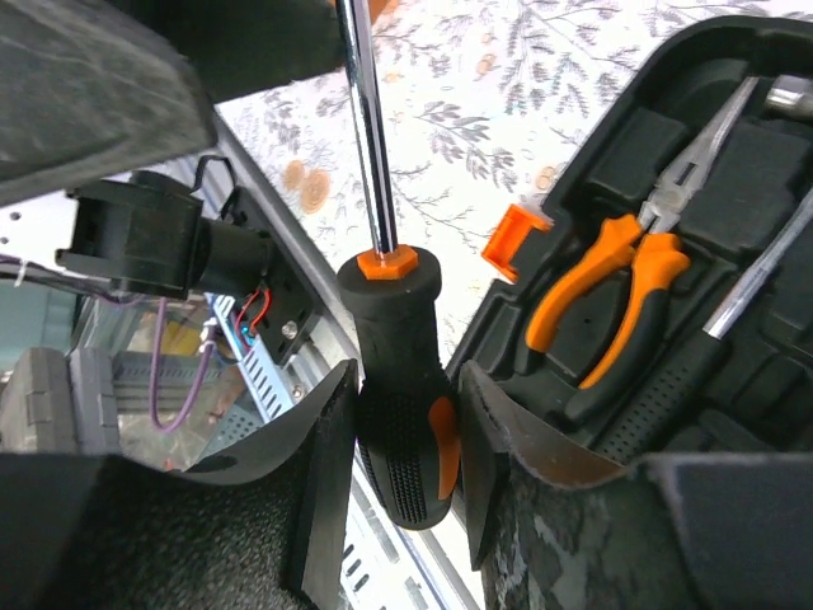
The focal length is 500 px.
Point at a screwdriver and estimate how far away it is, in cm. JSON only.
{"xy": [390, 282], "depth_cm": 11.2}
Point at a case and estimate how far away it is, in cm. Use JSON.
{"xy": [755, 406], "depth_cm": 19.9}
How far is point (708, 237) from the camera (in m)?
0.20
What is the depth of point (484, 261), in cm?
30.3
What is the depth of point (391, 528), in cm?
31.8
